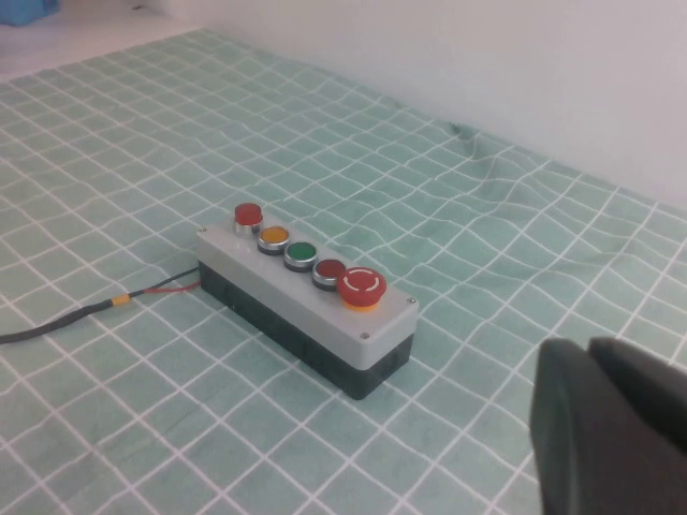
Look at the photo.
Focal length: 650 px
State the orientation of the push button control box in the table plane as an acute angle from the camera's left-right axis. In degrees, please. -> 41
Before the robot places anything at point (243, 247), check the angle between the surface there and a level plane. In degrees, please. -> 6
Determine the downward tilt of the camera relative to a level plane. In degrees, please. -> 37
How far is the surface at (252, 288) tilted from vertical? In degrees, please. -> 1
